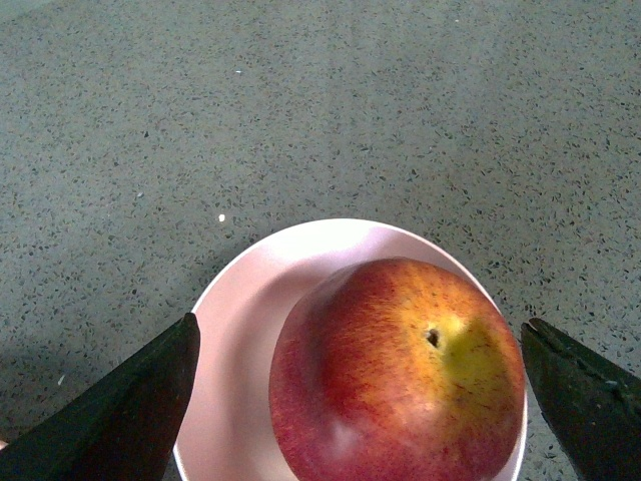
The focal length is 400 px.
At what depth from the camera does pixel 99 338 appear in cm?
18.6

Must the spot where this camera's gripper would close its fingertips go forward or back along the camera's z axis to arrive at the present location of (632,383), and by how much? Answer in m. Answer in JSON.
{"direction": "back", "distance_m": 0.027}

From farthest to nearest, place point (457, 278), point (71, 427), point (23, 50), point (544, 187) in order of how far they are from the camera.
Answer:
1. point (23, 50)
2. point (544, 187)
3. point (457, 278)
4. point (71, 427)

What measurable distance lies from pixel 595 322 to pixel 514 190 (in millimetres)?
76

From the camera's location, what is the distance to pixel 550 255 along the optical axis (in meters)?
0.198

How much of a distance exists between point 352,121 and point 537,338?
0.180 m

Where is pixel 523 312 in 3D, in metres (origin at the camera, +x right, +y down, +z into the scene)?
(0.095, 0.031, 0.185)

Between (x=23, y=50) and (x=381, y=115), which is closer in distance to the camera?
(x=381, y=115)

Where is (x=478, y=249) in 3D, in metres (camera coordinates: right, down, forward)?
(0.080, 0.001, 0.201)

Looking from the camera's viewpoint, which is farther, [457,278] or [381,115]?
[381,115]

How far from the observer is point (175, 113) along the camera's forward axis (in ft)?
0.835

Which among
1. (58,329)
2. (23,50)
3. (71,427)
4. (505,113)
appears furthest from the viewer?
(23,50)

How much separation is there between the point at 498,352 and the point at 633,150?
0.666 feet

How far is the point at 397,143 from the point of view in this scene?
0.767 ft

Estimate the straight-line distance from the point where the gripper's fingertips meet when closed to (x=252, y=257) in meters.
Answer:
0.071

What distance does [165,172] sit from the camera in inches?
9.14

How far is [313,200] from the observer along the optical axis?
0.712 ft

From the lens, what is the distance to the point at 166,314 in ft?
0.627

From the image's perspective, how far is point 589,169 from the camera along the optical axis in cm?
22.2

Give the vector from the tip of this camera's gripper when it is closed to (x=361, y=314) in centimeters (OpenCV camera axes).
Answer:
(0.2, -0.4, 0.1)

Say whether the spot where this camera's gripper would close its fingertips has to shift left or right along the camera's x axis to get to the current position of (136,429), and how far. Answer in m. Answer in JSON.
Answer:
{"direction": "left", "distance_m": 0.043}

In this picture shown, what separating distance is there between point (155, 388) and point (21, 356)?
0.150 metres

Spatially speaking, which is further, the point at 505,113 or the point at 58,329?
the point at 505,113

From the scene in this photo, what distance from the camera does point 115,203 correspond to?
224 mm

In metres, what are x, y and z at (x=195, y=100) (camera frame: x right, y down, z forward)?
(-0.080, -0.095, 0.258)

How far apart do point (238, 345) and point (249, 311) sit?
0.048 feet
